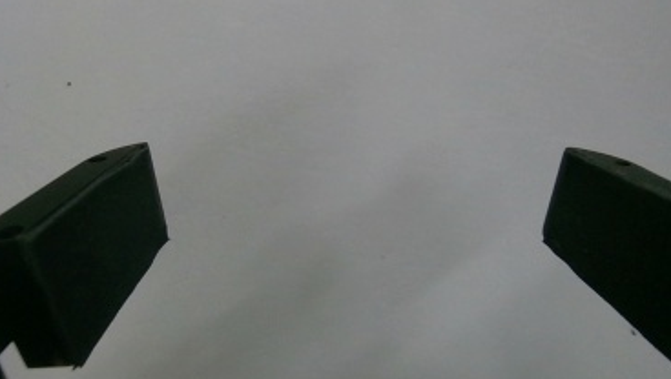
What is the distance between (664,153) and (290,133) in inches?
6.68

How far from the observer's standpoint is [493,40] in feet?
0.675

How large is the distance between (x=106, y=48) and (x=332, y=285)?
161 mm

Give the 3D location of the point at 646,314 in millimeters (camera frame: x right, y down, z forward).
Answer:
(55, 22, 69)

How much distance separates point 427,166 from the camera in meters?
0.173

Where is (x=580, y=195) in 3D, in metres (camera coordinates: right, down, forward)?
(0.051, 0.001, 0.083)

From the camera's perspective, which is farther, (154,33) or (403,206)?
(154,33)

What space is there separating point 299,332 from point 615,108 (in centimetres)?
17.9

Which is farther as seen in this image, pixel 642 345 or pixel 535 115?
pixel 535 115

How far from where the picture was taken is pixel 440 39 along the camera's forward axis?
0.205 meters

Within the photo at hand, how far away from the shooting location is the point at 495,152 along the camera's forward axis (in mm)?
177

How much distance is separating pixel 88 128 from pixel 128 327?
0.299ft

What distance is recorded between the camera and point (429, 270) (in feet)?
0.504

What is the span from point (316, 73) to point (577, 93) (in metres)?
0.127

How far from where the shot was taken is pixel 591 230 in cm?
8.1

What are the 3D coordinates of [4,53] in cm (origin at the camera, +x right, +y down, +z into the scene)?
(-16.1, -6.6, 18.9)

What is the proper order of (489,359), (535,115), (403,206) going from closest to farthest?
(489,359)
(403,206)
(535,115)

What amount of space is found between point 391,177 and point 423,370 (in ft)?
0.251

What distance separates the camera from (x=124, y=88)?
0.603 ft

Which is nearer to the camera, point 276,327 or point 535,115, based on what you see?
point 276,327

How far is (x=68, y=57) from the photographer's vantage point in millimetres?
190

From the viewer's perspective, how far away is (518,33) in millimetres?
209

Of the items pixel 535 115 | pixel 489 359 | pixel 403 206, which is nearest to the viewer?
pixel 489 359
